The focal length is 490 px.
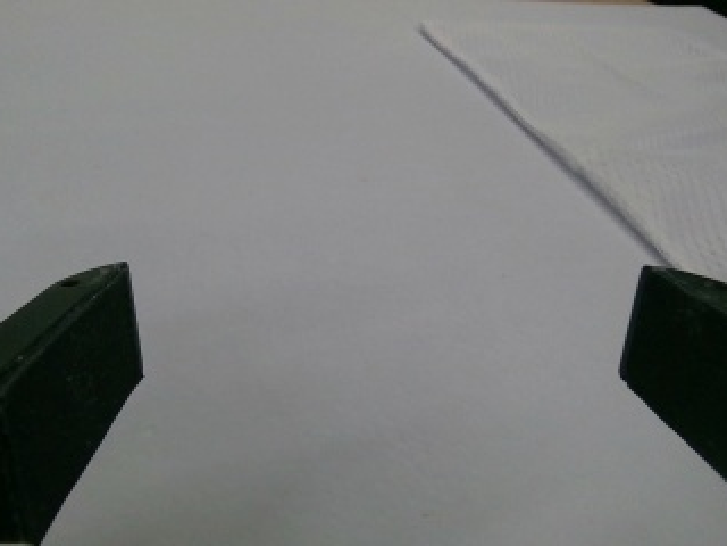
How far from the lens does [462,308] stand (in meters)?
0.209

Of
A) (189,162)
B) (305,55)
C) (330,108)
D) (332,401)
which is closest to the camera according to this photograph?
(332,401)

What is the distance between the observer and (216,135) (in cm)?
26.3

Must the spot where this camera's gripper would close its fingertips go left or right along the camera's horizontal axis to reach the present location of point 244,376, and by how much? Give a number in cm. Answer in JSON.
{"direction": "left", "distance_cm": 4.4}

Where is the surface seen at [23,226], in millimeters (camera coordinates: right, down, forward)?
(-145, -20, 200)

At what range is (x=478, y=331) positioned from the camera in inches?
7.97

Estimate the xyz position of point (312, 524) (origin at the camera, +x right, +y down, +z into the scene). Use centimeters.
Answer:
(-1.5, 7.3, 14.2)

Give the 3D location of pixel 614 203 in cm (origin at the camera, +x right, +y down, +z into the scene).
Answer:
(13.7, -3.8, 28.0)

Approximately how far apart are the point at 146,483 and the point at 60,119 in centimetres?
20.6

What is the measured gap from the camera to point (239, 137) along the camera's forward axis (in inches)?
10.44

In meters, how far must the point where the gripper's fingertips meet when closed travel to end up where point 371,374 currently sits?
0.073

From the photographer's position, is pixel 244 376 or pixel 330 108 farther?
pixel 330 108

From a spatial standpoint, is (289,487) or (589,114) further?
(589,114)

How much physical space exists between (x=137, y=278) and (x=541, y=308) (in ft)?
0.553

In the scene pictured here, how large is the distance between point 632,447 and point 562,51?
35.6 cm

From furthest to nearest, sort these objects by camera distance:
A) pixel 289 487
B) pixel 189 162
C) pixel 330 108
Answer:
pixel 330 108, pixel 189 162, pixel 289 487

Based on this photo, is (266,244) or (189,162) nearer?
(266,244)

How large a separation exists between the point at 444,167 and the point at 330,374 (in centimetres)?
14.9

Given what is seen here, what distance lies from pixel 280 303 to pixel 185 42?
23.7 centimetres

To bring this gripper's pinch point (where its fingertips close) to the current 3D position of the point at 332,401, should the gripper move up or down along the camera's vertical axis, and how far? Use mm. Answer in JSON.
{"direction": "down", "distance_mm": 37}

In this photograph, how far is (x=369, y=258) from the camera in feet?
0.721

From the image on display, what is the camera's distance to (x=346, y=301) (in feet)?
0.660

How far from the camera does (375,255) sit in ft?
0.728

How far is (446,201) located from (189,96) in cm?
16.3

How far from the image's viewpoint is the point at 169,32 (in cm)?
33.7

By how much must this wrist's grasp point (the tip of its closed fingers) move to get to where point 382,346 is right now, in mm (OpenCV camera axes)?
(5, 21, 75)

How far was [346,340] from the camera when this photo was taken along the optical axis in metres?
0.189
